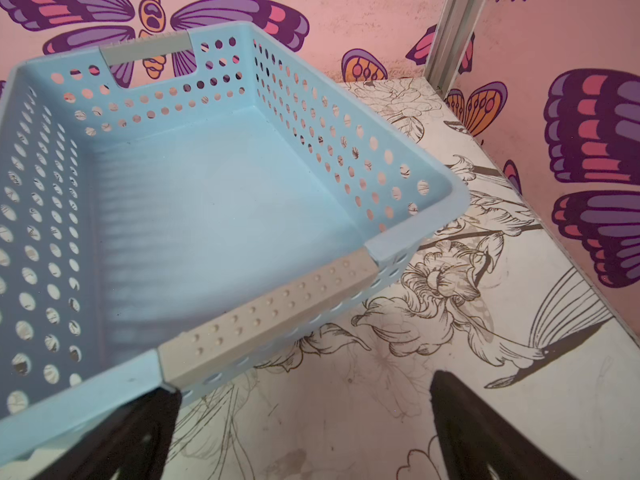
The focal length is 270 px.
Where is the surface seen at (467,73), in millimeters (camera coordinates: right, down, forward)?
(202, -215, 382)

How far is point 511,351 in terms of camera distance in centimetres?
17.8

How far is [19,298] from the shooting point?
11.8cm

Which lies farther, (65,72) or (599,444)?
(65,72)

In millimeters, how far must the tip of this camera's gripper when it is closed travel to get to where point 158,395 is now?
47

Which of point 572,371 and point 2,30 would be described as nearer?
point 572,371

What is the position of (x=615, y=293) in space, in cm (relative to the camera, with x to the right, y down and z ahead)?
(24.5, 4.2, 24.1)

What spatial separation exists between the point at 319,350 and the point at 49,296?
153 mm

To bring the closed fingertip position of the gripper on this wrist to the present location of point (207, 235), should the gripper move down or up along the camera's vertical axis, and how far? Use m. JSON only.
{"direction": "up", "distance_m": 0.053}

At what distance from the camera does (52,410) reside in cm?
7.0

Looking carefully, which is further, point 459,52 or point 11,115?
point 459,52

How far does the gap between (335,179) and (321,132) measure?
38 mm

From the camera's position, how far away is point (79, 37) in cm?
32.7

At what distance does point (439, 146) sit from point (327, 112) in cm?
15.4

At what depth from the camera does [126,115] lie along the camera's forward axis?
258 mm

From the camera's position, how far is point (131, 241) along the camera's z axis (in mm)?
206

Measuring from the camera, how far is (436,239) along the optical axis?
225mm

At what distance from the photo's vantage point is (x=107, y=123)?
0.25 m

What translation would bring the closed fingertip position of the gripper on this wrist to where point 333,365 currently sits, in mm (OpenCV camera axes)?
(13, 22, 70)

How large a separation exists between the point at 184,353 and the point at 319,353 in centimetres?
10.2

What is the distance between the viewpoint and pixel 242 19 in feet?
1.09

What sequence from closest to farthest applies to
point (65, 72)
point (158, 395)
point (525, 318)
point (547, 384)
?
1. point (158, 395)
2. point (547, 384)
3. point (525, 318)
4. point (65, 72)

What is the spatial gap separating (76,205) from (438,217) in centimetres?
25.6

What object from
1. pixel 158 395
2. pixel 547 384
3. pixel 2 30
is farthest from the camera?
pixel 2 30

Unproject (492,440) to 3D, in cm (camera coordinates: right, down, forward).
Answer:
(4.1, 4.5, 6.9)

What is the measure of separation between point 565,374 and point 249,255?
0.21 m

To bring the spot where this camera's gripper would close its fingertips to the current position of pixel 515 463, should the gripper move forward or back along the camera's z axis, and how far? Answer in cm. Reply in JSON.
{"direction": "back", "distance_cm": 3.3}
